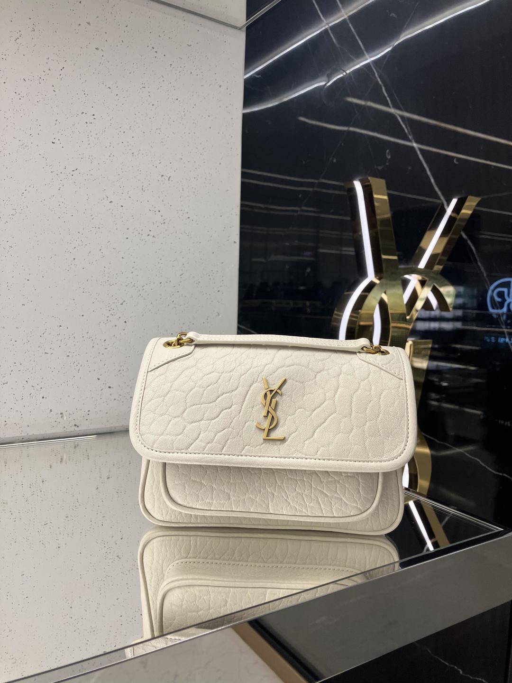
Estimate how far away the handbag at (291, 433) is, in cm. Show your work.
Edge pixels: (129, 433), (417, 433)
True size ≈ 31.1 cm
Size in the image = 417 - 129 = 288 px
Focal length ≈ 550 px
Distance from the camera = focal length × true size / size in the image = 550 × 31.1 / 288 = 59.4 cm
